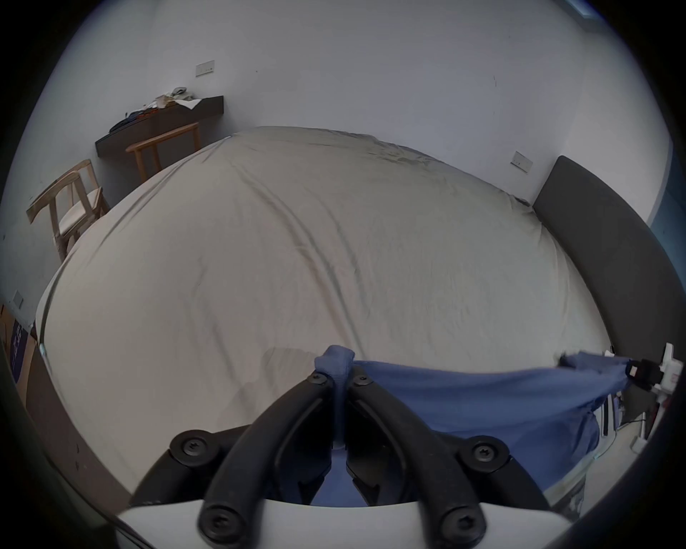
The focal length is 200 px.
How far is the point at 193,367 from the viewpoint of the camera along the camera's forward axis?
0.179m

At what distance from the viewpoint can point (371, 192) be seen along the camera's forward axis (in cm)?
51.2

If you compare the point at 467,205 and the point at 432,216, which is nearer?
the point at 432,216

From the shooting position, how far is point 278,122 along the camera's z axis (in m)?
1.005

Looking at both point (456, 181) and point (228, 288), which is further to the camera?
point (456, 181)

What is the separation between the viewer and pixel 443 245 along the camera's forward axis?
16.14 inches

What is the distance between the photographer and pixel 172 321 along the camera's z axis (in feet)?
0.673

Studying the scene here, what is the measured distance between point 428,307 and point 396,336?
0.080 meters

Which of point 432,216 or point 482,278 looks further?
point 432,216

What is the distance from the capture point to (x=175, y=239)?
0.977 feet

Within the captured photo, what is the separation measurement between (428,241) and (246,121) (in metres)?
1.391

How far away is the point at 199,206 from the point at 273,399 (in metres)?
0.424

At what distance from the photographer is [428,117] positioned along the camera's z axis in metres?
0.856

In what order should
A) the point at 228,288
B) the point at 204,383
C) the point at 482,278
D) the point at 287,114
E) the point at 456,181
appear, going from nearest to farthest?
the point at 204,383
the point at 228,288
the point at 482,278
the point at 456,181
the point at 287,114

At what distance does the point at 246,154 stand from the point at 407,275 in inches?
27.70

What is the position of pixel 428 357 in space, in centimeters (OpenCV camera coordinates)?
(11.2, 10.8, 23.8)

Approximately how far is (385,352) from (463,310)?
168 mm

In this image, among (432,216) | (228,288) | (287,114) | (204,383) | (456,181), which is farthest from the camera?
(287,114)

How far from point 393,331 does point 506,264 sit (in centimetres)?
41.5

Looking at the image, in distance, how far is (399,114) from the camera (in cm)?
88.7

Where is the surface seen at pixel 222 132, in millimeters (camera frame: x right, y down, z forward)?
(-870, -1030, 1050)

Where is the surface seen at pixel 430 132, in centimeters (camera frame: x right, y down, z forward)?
(50.2, -83.2, 92.0)

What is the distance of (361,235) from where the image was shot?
377mm
